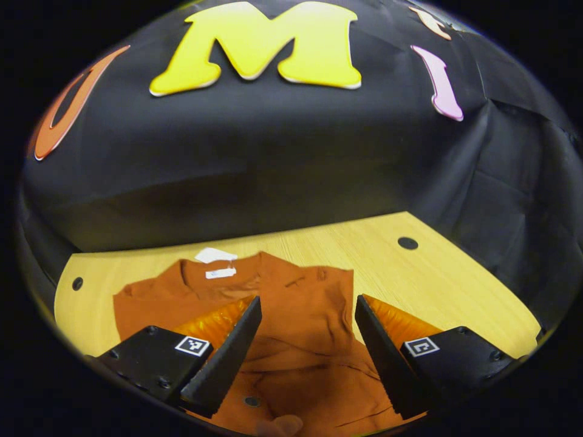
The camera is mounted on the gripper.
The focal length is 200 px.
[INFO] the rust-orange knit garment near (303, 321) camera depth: 23.0 cm.
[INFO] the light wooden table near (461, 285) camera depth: 25.2 cm.
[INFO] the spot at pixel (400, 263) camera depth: 33.7 cm.
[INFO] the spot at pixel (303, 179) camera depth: 34.9 cm.
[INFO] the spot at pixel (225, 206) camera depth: 34.4 cm.
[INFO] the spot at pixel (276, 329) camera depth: 21.8 cm.
